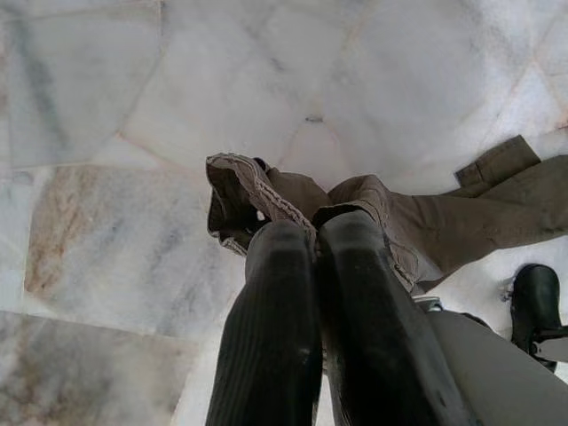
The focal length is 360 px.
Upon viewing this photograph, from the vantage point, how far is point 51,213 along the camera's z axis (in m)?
0.730

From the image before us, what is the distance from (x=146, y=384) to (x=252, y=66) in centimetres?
65.3

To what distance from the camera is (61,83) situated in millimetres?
734

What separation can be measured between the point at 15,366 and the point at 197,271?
44.3cm

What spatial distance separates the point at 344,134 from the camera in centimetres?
66.1

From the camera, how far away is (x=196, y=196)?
694 millimetres

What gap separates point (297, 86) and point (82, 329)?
64.4 cm

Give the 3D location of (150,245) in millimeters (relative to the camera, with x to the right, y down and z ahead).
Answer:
(-270, 64, 704)

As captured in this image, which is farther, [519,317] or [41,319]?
[41,319]

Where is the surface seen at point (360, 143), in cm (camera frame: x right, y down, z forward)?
(13.3, -12.6, 65.7)

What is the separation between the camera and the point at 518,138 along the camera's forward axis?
2.053 feet

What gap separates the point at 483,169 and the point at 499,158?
0.110 feet

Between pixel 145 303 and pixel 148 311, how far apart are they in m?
0.016

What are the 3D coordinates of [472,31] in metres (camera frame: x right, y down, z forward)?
(0.332, -0.326, 0.643)

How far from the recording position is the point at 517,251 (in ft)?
2.064

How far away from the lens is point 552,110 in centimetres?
62.6

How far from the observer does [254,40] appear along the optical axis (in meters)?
0.686

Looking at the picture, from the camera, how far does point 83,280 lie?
721 mm

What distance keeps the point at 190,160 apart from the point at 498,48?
59.9 cm

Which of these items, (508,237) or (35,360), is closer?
(508,237)
